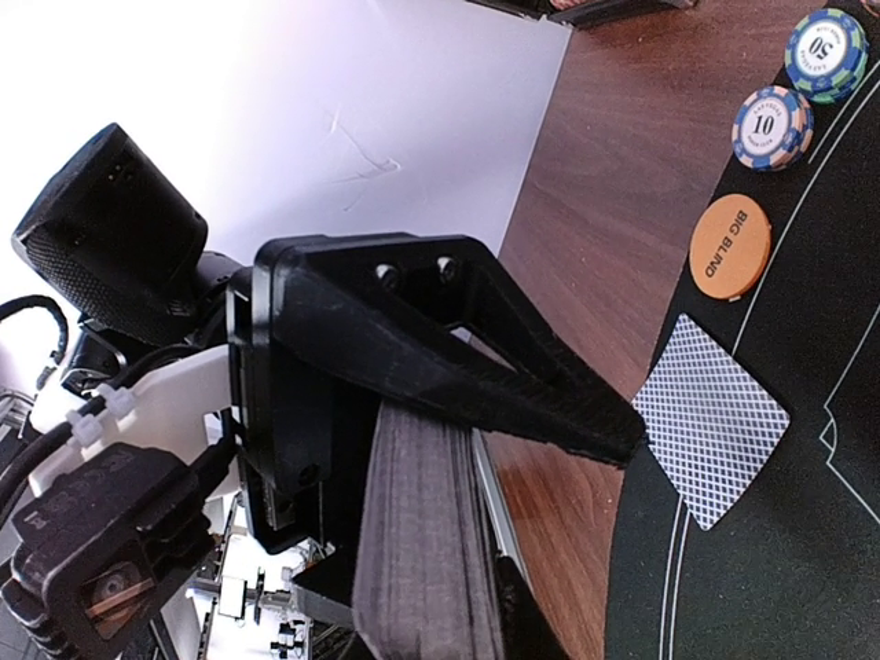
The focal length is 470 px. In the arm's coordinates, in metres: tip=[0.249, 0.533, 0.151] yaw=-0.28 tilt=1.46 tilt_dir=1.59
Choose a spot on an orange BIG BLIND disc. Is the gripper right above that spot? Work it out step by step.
Orange BIG BLIND disc: at (732, 234)
Spot straight below the gripper: (454, 575)
Offset right in the picture ≈ 0.053 m
Offset up in the picture ≈ 0.128 m
Picture right, in the arm's axes = (cos(yaw), sin(yaw)) = (cos(-0.28), sin(-0.28)) = (0.961, -0.276)
Picture up, in the arm's axes = (-sin(yaw), cos(yaw)) = (0.276, 0.961)
Move = offset right × picture right + offset up × picture up = 0.053 × (0.961, -0.276) + 0.128 × (0.276, 0.961) = (0.086, 0.108) m
Goal = tip + move = (0.249, 0.533) + (0.086, 0.108) = (0.335, 0.641) m
Length of the move = √(0.086² + 0.108²) = 0.138 m
Lined up (within 0.02 m)? 0.138 ≥ 0.02, so no
